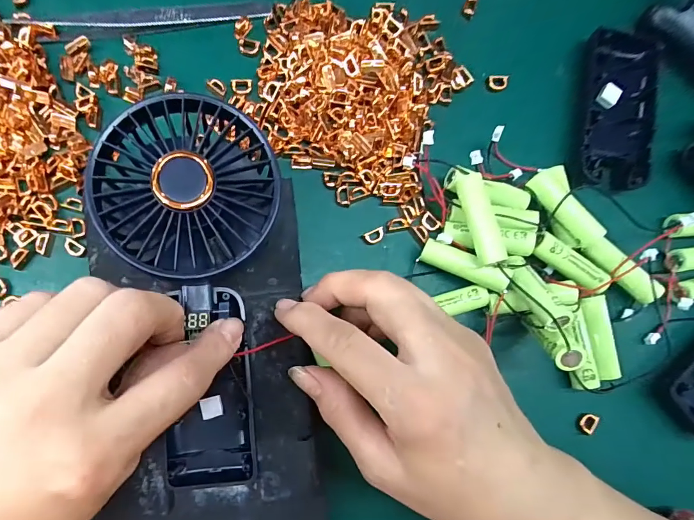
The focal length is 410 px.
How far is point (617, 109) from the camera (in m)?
0.252
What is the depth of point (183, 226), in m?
0.185
